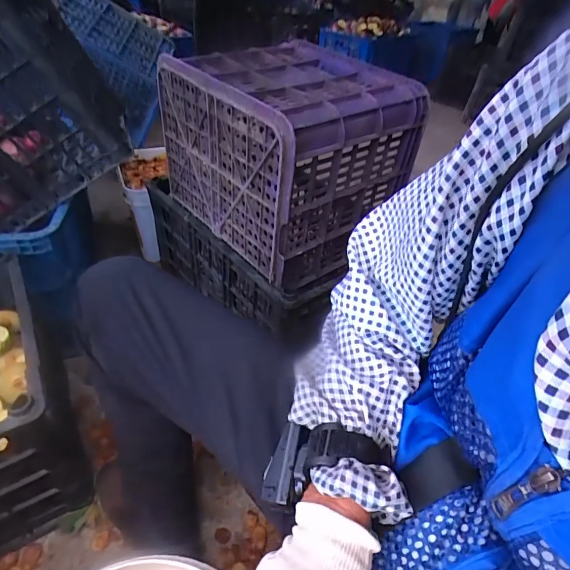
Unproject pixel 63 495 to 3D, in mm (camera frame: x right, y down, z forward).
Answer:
(-329, 311, 594)

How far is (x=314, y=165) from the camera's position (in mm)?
574

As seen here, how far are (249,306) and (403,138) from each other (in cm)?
40.7

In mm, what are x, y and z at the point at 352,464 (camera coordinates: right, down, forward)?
(47, 125, 280)

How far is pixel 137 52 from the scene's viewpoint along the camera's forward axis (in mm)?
1125

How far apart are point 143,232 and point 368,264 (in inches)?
31.84

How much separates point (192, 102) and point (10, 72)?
26.0 cm

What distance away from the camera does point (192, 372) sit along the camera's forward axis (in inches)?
15.99

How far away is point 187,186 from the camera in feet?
2.54

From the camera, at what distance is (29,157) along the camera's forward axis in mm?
681

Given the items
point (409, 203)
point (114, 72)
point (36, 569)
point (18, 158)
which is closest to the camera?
point (409, 203)

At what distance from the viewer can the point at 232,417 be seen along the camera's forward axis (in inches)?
15.80

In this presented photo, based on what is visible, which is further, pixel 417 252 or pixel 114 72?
pixel 114 72

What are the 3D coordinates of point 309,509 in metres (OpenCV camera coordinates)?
(0.017, 0.158, 0.282)

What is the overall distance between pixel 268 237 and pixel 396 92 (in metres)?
0.32

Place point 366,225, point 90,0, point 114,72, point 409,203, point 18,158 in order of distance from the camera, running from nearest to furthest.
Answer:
point 409,203 → point 366,225 → point 18,158 → point 90,0 → point 114,72

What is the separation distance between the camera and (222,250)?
740mm

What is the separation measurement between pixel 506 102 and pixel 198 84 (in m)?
0.49

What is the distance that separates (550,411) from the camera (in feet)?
0.52

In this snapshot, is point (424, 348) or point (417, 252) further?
point (424, 348)

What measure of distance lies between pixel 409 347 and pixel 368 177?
43.1 cm

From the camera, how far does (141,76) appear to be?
1206mm

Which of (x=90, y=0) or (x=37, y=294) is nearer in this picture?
(x=37, y=294)
